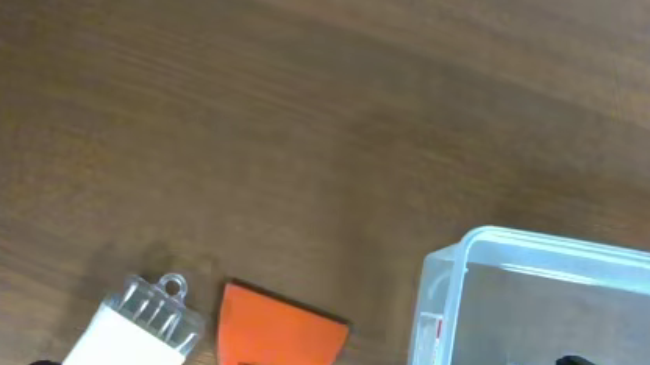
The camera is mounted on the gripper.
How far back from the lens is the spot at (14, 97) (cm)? About 38.1 centimeters
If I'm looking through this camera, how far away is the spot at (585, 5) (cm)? About 46.9 centimeters
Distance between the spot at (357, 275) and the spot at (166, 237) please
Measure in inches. About 5.8 inches
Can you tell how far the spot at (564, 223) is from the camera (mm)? About 425 millimeters
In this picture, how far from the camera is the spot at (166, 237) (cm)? About 37.6 centimeters
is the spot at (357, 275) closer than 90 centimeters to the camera Yes
